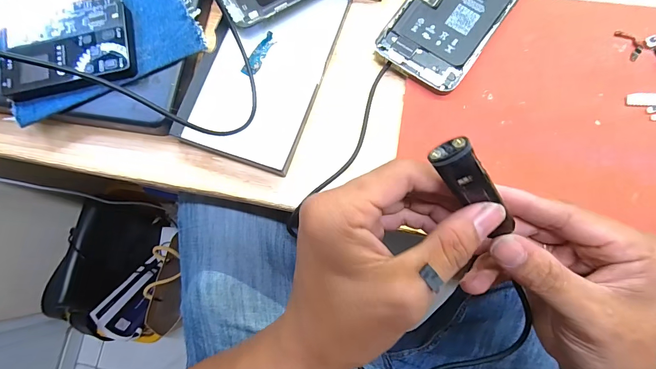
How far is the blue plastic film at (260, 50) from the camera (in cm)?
28.6
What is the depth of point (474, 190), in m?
0.146
